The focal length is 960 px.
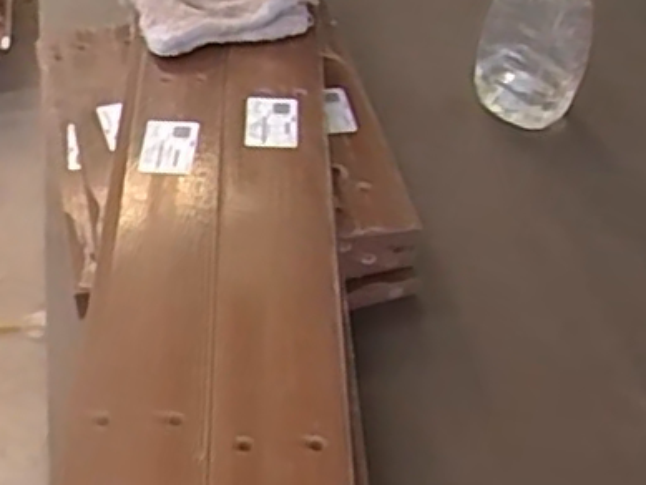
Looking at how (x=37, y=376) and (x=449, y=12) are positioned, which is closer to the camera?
(x=449, y=12)

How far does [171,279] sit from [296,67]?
0.24 meters

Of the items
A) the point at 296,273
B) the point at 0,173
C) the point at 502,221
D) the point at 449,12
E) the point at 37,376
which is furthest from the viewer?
the point at 0,173

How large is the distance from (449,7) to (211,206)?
0.55 metres

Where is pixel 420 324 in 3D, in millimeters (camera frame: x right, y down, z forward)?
(78, 65, 761)

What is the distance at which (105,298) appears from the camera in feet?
2.27

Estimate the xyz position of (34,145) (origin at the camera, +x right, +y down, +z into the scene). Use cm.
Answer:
(-54.0, -18.2, 177.7)

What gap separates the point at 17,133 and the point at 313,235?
1279 millimetres

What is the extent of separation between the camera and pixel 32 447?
1351 millimetres

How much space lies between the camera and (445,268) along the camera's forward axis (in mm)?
811

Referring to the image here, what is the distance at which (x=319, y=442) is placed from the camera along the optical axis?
0.56 meters

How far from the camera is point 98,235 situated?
2.373ft

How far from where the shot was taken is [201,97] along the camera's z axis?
770mm

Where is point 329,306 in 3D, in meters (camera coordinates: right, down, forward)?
(0.004, 0.043, 0.637)

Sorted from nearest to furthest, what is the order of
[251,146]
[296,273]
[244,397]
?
[244,397], [296,273], [251,146]

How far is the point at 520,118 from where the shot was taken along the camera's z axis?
0.94m

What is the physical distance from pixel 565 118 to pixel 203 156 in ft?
1.32

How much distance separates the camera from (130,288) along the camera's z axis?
688 mm

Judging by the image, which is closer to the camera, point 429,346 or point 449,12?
point 429,346

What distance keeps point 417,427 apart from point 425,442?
0.01 m

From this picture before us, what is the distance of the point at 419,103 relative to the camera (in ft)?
3.51

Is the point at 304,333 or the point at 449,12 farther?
the point at 449,12

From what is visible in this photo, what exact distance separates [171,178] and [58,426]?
21.4cm
